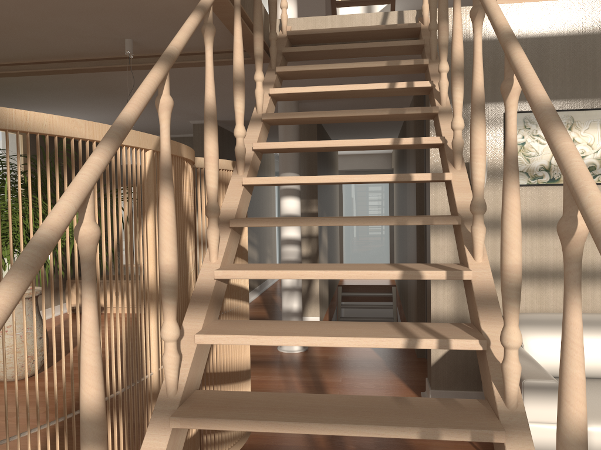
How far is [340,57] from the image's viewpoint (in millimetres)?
3320

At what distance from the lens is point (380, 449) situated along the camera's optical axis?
2970 mm

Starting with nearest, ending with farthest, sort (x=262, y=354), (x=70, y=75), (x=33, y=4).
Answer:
(x=33, y=4) < (x=70, y=75) < (x=262, y=354)

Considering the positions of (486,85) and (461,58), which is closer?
(461,58)

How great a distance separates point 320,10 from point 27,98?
13.5 feet

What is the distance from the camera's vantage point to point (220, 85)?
430 cm

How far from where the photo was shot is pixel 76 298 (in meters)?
1.39

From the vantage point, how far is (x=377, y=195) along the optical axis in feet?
34.3

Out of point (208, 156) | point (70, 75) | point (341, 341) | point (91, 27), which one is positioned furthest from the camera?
point (70, 75)

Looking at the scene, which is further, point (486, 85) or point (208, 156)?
point (486, 85)

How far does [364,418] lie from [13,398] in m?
3.50

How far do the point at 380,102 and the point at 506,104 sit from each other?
3922mm

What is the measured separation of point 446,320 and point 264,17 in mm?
2354

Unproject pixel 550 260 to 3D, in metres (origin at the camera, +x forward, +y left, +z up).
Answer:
(3.43, -1.65, -0.23)

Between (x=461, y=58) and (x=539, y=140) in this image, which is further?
(x=539, y=140)

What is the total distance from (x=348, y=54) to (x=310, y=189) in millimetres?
2739

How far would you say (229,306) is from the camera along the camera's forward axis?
269cm

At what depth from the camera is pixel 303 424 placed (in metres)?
1.34

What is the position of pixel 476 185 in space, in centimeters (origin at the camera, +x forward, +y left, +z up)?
(174, -59, 13)

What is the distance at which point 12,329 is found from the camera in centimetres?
415

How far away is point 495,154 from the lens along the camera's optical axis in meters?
3.45

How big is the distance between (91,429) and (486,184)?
9.89 ft

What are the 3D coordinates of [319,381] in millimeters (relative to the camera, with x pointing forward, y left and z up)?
(4139, -152, -1244)
